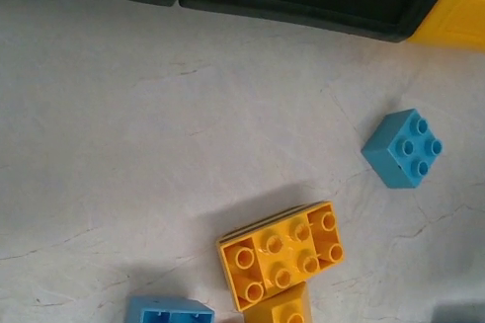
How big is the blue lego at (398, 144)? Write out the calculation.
Real span ~ 3.8 cm
Endpoints: (380, 124), (426, 174)
Span in pixels = sqrt((426 - 380)**2 + (174 - 124)**2) = 68 px
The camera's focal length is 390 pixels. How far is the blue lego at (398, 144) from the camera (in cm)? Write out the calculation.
Depth = focal length * real span / span in pixels = 390 * 3.8 / 68 = 21.8 cm
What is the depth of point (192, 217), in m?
0.181
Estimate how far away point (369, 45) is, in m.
0.221
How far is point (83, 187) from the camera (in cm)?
16.0
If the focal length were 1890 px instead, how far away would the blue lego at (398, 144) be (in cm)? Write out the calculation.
Depth = focal length * real span / span in pixels = 1890 * 3.8 / 68 = 105.6 cm
